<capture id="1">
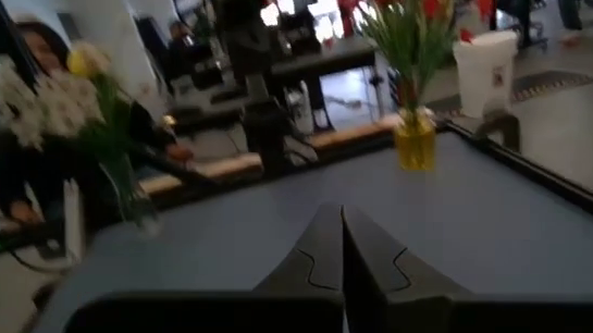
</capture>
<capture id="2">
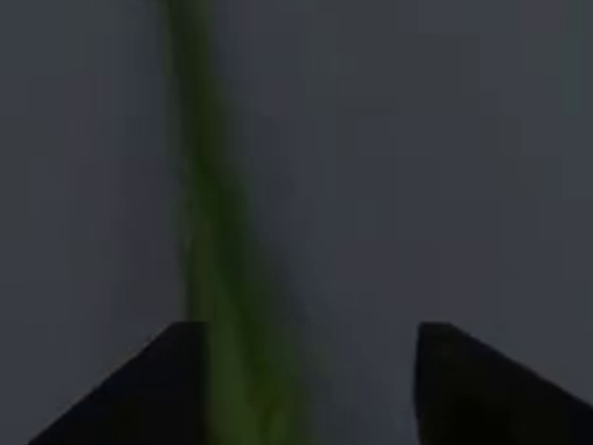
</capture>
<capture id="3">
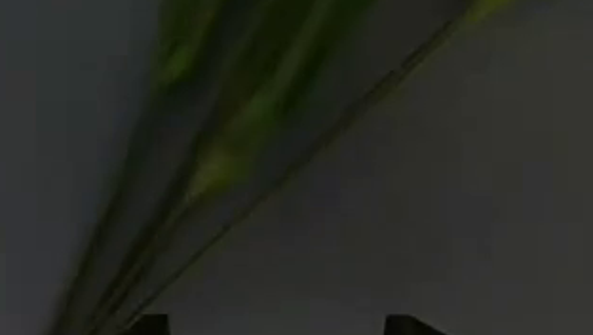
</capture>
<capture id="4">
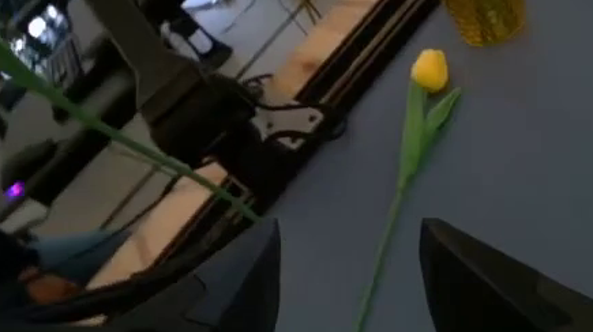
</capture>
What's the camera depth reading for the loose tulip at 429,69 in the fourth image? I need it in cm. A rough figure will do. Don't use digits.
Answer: forty centimetres
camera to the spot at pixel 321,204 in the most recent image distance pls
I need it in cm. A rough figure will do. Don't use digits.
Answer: forty-two centimetres
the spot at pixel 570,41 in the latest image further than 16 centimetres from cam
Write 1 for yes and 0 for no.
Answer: 1
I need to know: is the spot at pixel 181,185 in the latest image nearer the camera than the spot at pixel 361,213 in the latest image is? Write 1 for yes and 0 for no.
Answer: 0
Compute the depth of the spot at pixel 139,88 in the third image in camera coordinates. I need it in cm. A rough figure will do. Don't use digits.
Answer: eleven centimetres
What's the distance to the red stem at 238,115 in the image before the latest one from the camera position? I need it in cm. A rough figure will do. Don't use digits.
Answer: eleven centimetres
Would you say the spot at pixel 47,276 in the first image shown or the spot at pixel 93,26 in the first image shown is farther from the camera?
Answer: the spot at pixel 93,26 in the first image shown
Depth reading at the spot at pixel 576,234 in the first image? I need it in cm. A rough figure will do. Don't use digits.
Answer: forty centimetres
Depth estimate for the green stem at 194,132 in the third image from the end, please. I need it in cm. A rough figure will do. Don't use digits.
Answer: seventeen centimetres
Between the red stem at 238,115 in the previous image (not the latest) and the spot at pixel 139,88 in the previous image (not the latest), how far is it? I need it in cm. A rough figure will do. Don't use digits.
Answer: two centimetres
